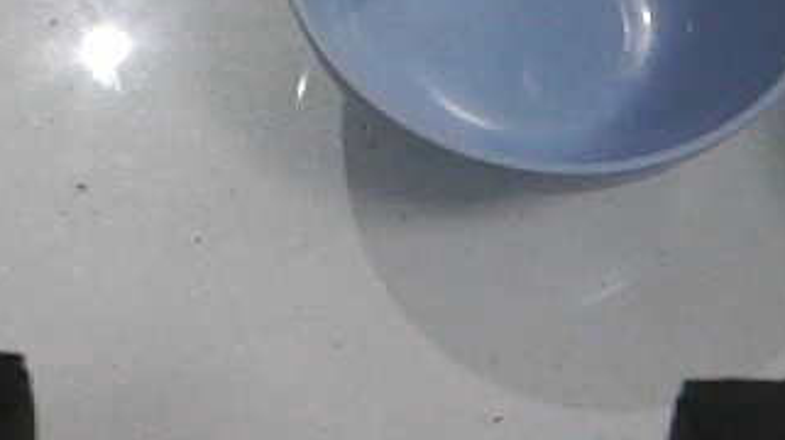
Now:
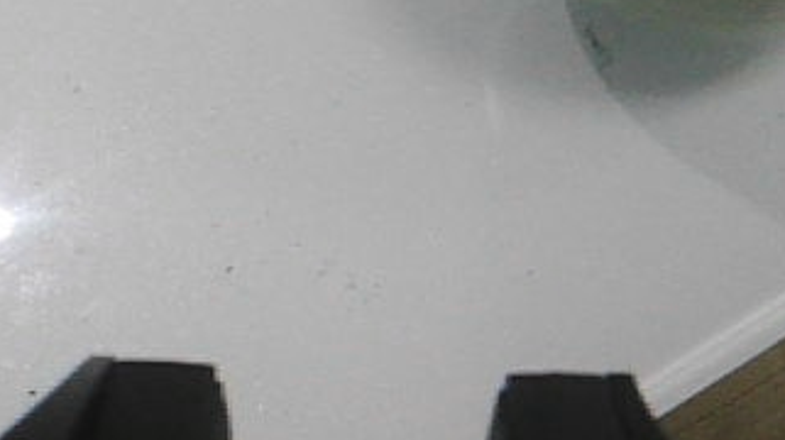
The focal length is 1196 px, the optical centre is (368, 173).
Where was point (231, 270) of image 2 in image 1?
[501, 406]
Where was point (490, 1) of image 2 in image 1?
out of view
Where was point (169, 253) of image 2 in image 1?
[437, 362]
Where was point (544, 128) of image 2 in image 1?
out of view
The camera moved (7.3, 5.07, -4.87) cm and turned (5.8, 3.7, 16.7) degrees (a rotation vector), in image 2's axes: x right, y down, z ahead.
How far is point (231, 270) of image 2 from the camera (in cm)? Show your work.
Match in image 1: (501, 406)
Lens distortion: small
Corrected for the turn = (501, 406) rotated by (-5.8, -3.7, -16.7) degrees = (506, 493)
Parallax in x = 506 − 231 = 275 px
Pixels from centre = 506 − 368 = 138 px
Depth = (focal length × move right − pixels from centre × move ahead) ÷ parallax = (1196 × 7.3 − 138 × (-4.87)) ÷ 275 = (8730.8 − (-672.06)) ÷ 275 = 9402.86 ÷ 275 = 34.2 cm
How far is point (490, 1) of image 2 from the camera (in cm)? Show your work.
Match in image 1: out of view, so can't triangulate
Depth ≈ 37.9 cm
